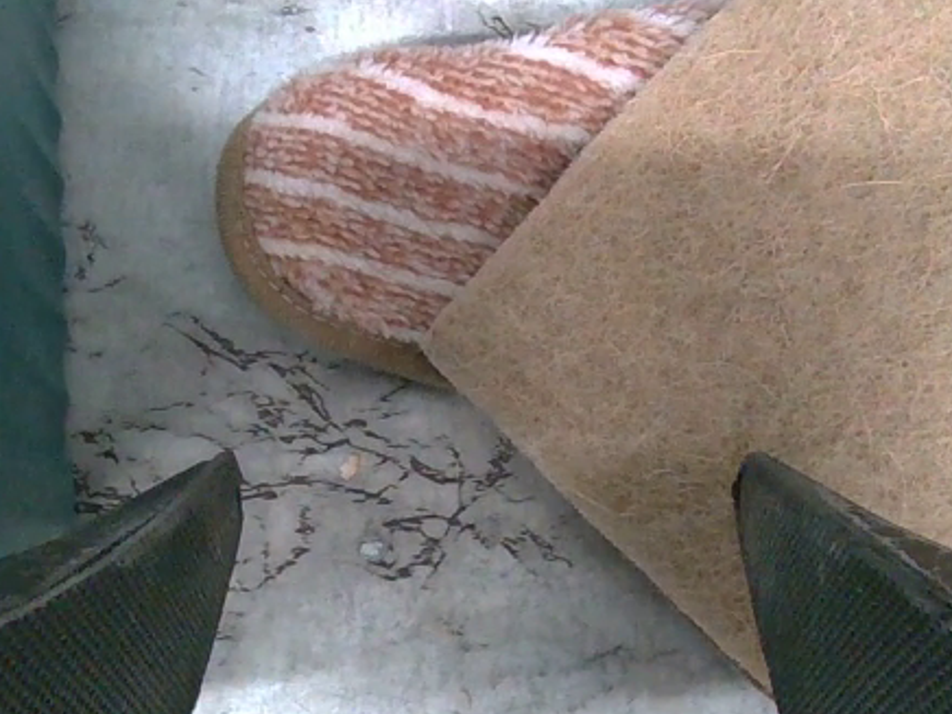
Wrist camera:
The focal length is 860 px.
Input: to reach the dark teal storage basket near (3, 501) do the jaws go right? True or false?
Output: false
